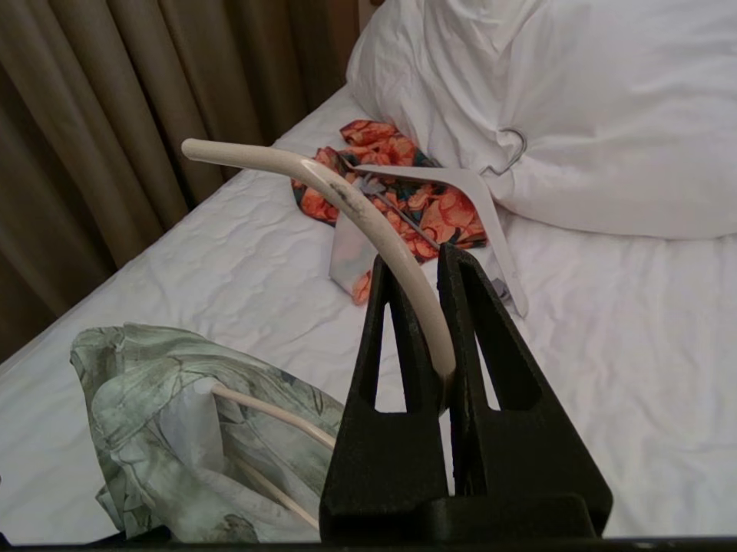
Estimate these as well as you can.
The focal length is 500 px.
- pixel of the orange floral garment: 396,185
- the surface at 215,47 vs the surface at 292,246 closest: surface at 292,246
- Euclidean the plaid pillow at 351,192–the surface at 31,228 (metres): plaid pillow not found
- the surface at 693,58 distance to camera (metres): 0.656
